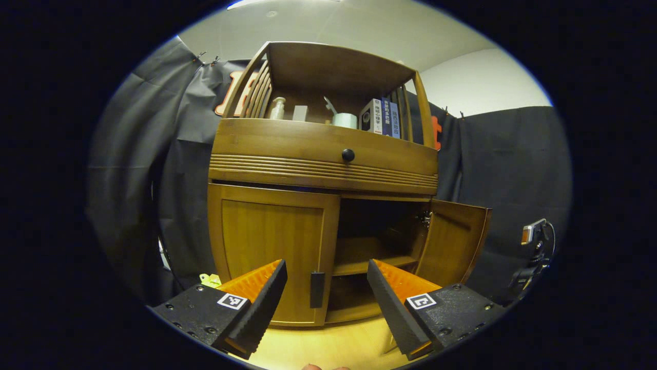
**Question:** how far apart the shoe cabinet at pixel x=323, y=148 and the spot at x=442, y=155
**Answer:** about 96.2 cm

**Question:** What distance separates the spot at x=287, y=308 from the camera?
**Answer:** about 34.2 cm

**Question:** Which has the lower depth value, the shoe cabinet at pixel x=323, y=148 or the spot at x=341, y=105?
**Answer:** the shoe cabinet at pixel x=323, y=148

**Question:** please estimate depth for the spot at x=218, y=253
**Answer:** about 29.4 cm

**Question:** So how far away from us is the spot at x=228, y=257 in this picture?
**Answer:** about 30.2 cm

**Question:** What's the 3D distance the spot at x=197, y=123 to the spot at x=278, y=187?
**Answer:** about 68.0 cm

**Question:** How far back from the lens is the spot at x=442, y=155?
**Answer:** about 88.2 cm

